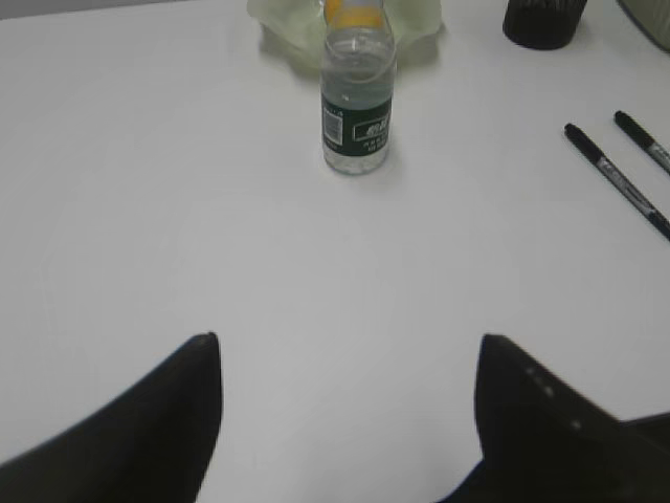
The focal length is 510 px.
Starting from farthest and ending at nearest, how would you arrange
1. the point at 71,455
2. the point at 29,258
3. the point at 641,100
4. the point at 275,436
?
1. the point at 641,100
2. the point at 29,258
3. the point at 275,436
4. the point at 71,455

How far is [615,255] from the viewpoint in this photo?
406mm

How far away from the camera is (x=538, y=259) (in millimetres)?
403

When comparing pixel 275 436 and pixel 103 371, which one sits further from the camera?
pixel 103 371

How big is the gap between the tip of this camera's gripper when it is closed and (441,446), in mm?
232

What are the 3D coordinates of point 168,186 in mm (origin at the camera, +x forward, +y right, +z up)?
(451, -146, 41)

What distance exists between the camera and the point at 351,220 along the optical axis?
0.427m

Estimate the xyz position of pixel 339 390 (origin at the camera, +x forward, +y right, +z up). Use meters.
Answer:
(0.342, 0.003, -0.104)

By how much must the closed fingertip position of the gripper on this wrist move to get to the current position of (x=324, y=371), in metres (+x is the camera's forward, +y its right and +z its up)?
(0.230, -0.010, -0.059)

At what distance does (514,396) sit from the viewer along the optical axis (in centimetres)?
9.6

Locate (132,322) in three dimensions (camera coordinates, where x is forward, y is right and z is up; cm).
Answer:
(37.3, -14.6, -6.4)

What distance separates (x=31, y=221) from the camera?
428 mm

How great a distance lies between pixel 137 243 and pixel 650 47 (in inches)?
22.36

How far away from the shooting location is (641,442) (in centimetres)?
7.6

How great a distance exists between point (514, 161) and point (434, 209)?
9.4 cm

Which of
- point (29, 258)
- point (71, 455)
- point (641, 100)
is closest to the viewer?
point (71, 455)

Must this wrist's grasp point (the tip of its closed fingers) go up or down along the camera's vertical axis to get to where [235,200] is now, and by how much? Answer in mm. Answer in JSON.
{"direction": "up", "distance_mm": 63}

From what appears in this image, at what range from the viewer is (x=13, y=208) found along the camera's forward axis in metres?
0.437

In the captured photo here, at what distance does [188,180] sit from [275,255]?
4.51 inches

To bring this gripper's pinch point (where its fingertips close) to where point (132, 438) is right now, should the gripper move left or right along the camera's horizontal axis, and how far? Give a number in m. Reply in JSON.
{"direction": "left", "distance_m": 0.033}

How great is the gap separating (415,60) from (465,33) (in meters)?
0.079

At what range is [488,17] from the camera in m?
0.606

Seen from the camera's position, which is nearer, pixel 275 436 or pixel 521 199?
pixel 275 436

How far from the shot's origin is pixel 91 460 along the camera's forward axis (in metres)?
0.070

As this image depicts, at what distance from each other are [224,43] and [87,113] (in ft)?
0.551

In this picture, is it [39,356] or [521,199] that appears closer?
[39,356]
